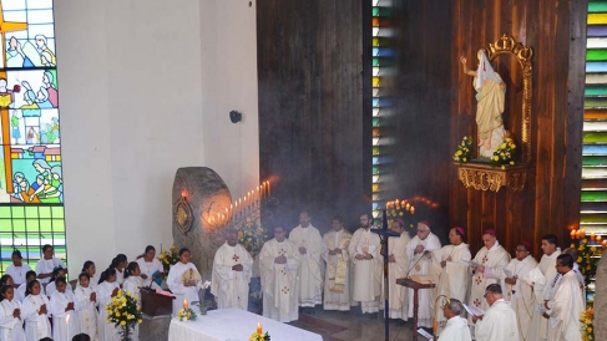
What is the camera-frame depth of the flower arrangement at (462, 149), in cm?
1440.6
